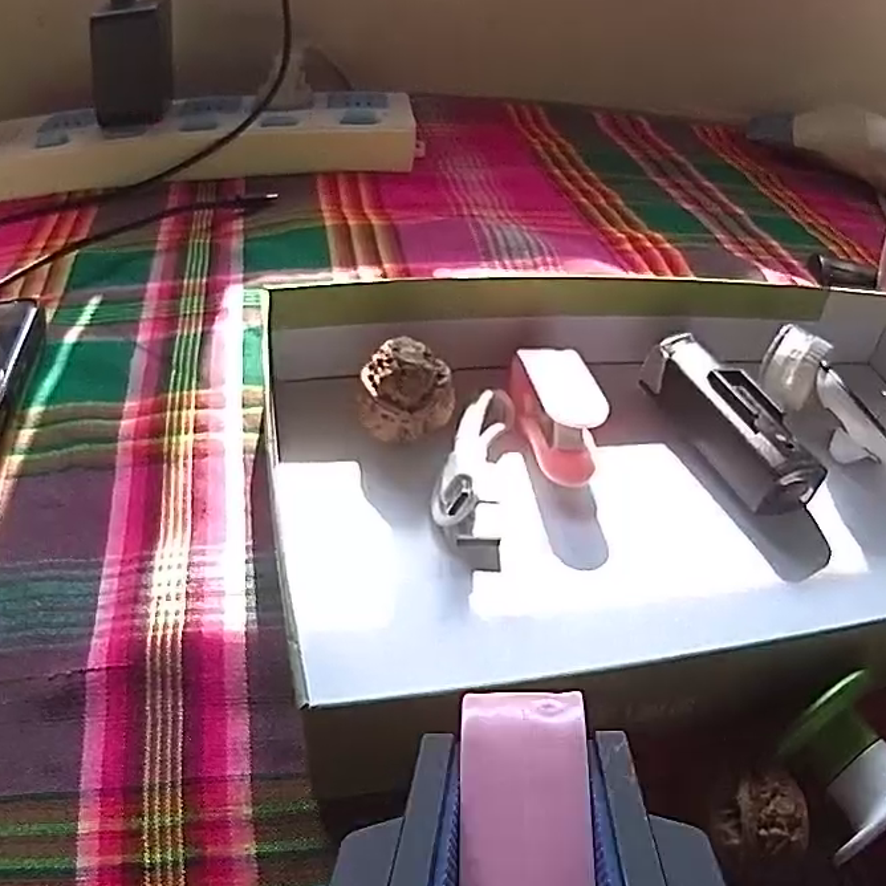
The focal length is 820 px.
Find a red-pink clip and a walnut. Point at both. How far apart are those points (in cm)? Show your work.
Red-pink clip: pixel (561, 406), depth ≈ 22.2 cm
Walnut: pixel (406, 387), depth ≈ 21.8 cm
Gap across the image ≈ 4.2 cm
Depth gap = 22.2 - 21.8 = 0.4 cm
Straight-line distance = sqrt(gap across the image^2 + depth gap^2) = sqrt(4.2^2 + 0.4^2) = 4.2 cm
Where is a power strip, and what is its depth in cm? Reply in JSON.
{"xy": [340, 130], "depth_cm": 36.7}
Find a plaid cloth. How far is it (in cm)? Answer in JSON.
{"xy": [24, 854], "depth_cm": 14.0}
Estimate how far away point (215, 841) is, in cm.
15.1
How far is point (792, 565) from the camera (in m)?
0.228
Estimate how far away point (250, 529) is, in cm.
20.9
